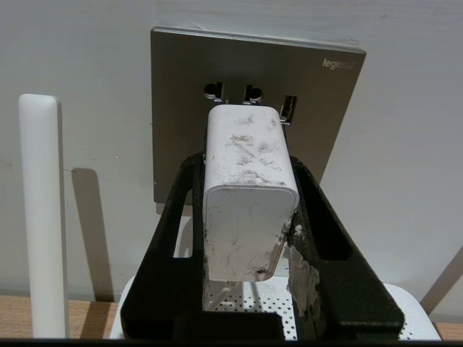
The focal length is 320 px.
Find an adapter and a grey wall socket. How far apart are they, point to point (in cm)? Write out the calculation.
Adapter: at (250, 193), depth ≈ 10.0 cm
Grey wall socket: at (181, 111), depth ≈ 14.3 cm
Gap in the image plane ≈ 4.4 cm
Depth gap = 14.3 − 10.0 = 4.3 cm
Distance = √(gap in the image plane² + depth gap²) = √(4.4² + 4.3²) = 6.2 cm
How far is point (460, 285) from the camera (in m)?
0.223
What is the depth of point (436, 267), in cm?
21.3
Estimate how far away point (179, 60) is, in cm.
13.0
